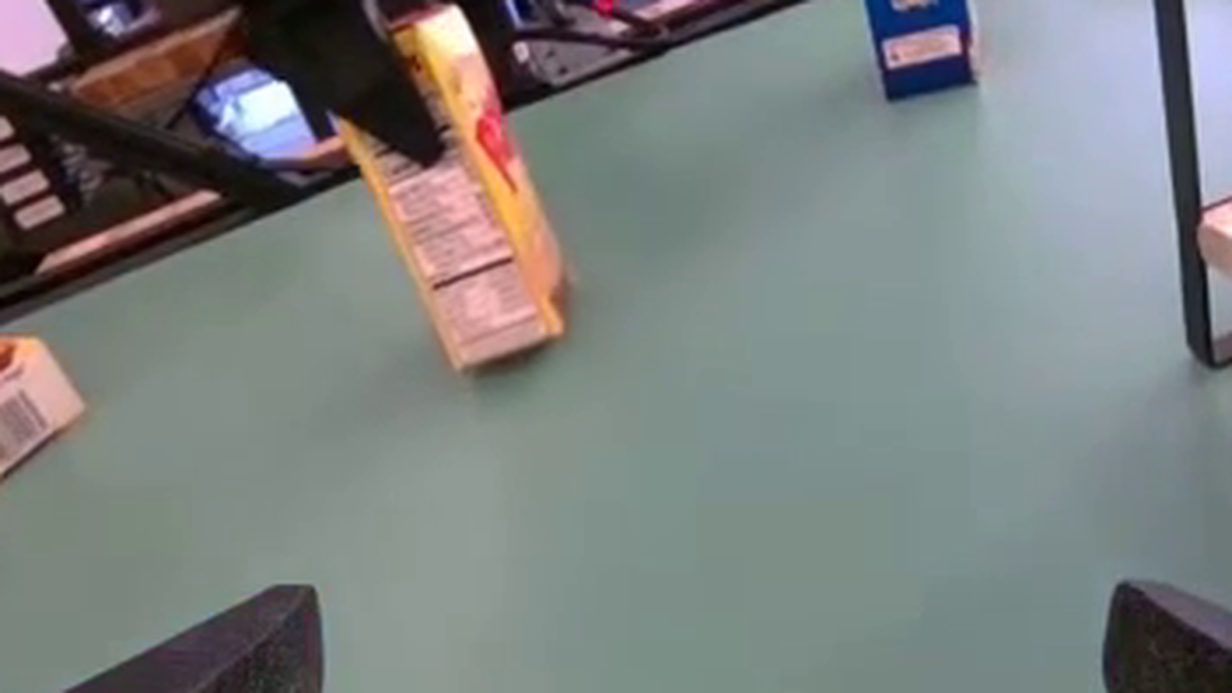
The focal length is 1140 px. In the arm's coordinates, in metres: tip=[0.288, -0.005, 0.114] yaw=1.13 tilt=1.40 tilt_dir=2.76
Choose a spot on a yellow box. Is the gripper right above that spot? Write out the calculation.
Yellow box: pixel (474, 187)
Where the gripper would land: below the picture
Offset right in the picture ≈ -0.081 m
Offset up in the picture ≈ 0.306 m
Picture right, in the arm's axes = (cos(yaw), sin(yaw)) = (cos(1.13), sin(1.13)) = (0.427, 0.904)
Picture up, in the arm's axes = (-sin(yaw), cos(yaw)) = (-0.904, 0.427)
Move = offset right · picture right + offset up · picture up = -0.081 · (0.427, 0.904) + 0.306 · (-0.904, 0.427) = (-0.311, 0.057) m
Goal = tip + move = (0.288, -0.005) + (-0.311, 0.057) = (-0.023, 0.052) m
Length of the move = √((-0.311)² + 0.057²) = 0.316 m
Lined up (within 0.02 m)? 0.316 ≥ 0.02, so no
